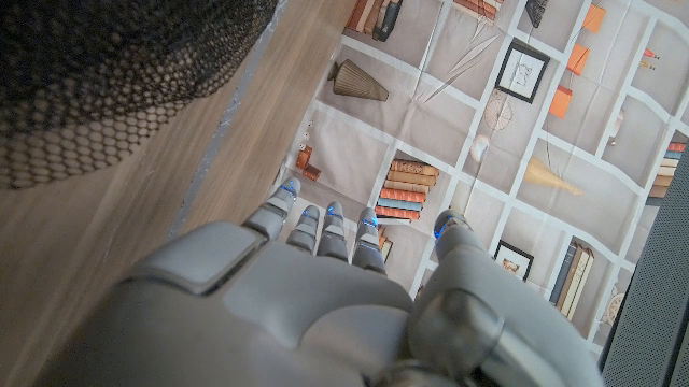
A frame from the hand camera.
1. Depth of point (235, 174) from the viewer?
Measured from the camera, point (235, 174) is 31.5 centimetres away.
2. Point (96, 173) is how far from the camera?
From where the picture was taken, point (96, 173) is about 14.0 centimetres away.
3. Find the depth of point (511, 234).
Point (511, 234) sits 55.0 centimetres from the camera.
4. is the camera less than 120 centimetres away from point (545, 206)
Yes.
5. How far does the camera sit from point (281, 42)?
In this image, the depth of point (281, 42) is roughly 28.6 centimetres.
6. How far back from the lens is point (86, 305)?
The distance between the lens and point (86, 305) is 17.2 centimetres.
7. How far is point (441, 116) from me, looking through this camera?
From the lens, point (441, 116) is about 53.2 centimetres away.
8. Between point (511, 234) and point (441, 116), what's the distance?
distance from point (511, 234) to point (441, 116) is roughly 29.8 centimetres
